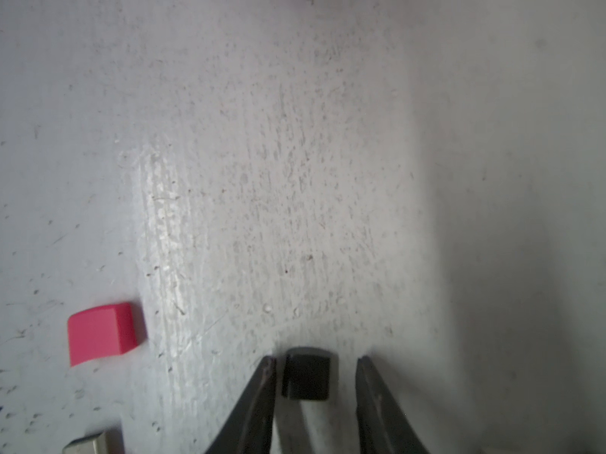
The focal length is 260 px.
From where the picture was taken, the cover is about 4 inches away.
